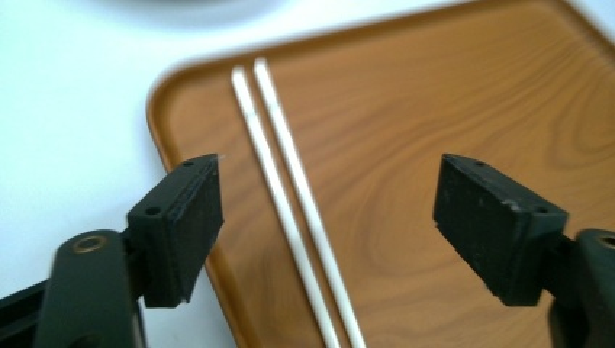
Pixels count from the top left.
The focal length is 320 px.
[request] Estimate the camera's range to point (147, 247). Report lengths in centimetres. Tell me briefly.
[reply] Estimated at 7.0 cm.
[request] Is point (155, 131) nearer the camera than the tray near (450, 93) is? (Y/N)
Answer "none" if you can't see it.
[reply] Y
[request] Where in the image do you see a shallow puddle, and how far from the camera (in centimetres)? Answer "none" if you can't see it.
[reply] none
